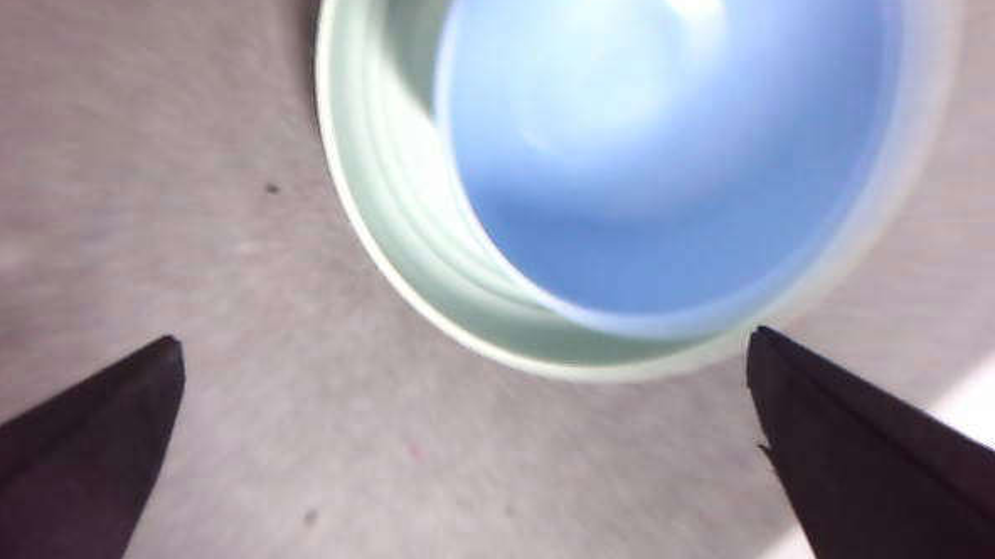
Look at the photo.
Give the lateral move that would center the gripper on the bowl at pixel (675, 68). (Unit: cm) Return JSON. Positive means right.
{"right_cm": 6.7}

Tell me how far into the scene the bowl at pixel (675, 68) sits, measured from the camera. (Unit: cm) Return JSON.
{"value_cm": 25.0}

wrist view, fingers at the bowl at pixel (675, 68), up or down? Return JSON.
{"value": "up"}

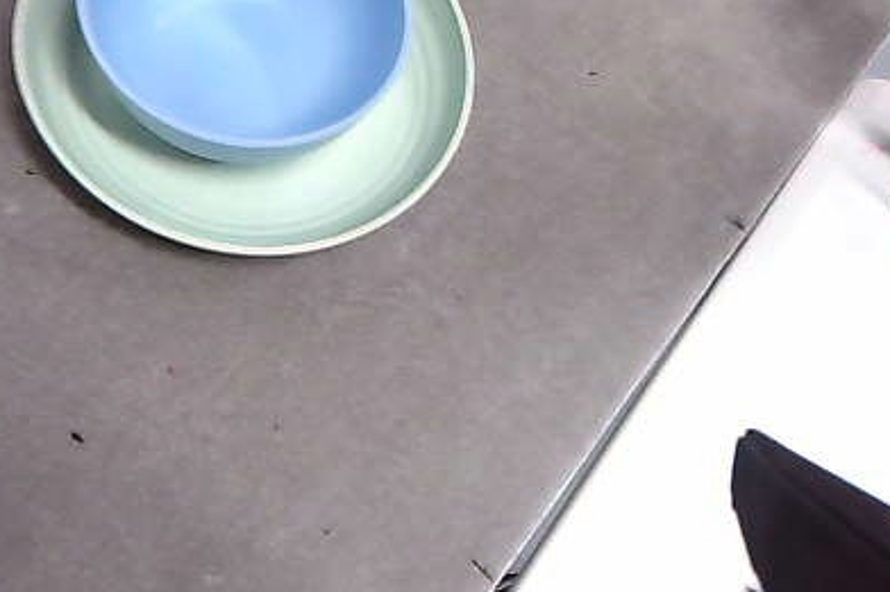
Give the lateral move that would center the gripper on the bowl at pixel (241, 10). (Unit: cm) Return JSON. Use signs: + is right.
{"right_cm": -5.7}

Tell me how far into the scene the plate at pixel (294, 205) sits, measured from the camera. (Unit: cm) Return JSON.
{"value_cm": 45.0}

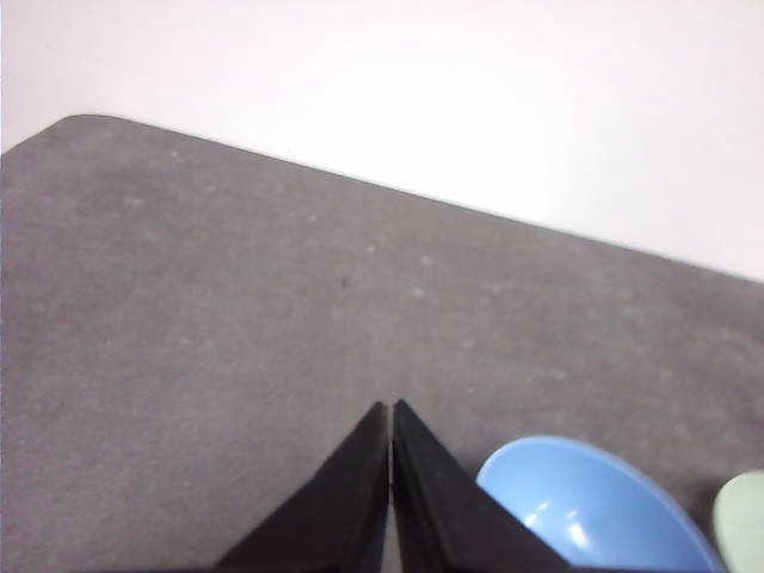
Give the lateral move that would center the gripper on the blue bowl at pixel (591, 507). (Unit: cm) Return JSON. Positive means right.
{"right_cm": 12.1}

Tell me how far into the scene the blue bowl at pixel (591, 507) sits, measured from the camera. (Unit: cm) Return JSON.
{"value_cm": 33.3}

